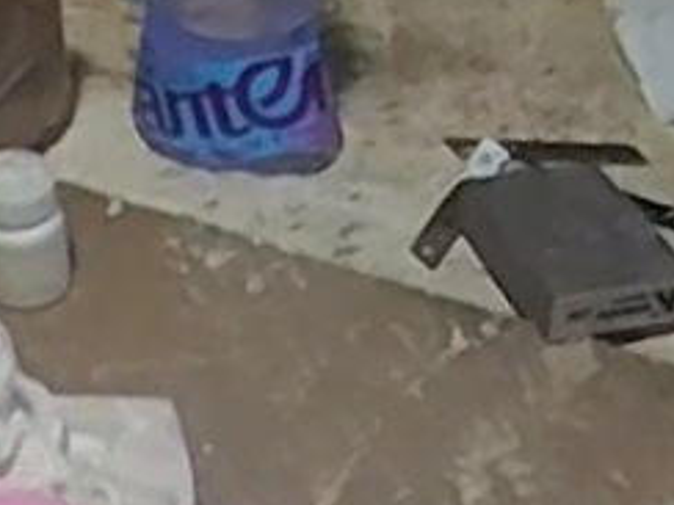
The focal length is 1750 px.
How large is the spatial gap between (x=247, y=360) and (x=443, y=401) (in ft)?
0.292

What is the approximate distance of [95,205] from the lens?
84.6 cm

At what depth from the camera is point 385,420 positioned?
2.406ft

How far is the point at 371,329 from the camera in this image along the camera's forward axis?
30.56 inches

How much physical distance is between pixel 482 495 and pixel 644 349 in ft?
0.462

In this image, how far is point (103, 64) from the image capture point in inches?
37.87

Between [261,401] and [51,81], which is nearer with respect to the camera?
[261,401]

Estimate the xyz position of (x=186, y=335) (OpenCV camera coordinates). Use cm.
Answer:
(-6.7, 3.7, 78.1)

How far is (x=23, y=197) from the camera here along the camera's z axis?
758mm

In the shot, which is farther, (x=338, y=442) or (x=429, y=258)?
(x=429, y=258)

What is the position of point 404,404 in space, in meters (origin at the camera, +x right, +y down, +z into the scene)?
(0.029, 0.065, 0.742)

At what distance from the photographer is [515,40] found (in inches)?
40.29

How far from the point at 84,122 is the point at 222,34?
0.125 m

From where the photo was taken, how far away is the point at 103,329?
0.784 metres

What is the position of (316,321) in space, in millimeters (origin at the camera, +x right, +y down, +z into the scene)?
(-9, 31, 780)

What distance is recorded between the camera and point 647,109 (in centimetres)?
93.9

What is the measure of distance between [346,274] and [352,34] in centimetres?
20.9

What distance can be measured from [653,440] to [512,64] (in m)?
0.344

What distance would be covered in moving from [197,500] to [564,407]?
0.532 ft

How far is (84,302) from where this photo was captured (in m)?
0.797
